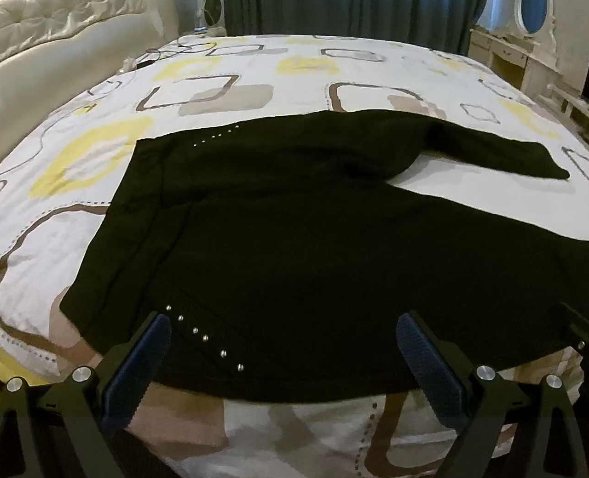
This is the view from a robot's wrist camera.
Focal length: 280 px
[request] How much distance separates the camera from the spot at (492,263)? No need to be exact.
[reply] 24 centimeters
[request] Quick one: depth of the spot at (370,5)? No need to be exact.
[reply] 207 centimeters
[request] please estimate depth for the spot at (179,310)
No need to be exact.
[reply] 20 centimeters
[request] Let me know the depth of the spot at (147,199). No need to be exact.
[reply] 30 centimeters
